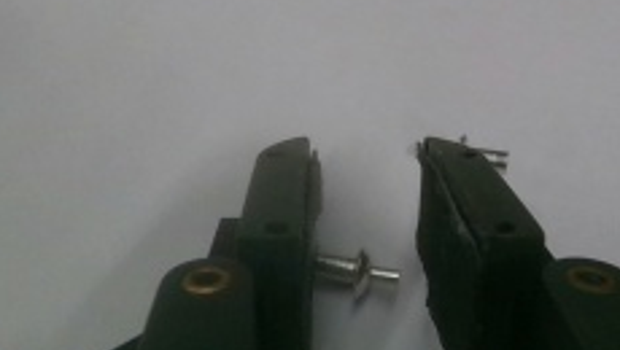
pixel of the small metal screw: (359, 273)
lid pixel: No lid in this image.
Euclidean the point at (564, 41)–the point at (357, 82) (m): 0.062
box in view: 0.
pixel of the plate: Not in frame.
real distance the point at (589, 187) to the point at (316, 125) (m): 0.063
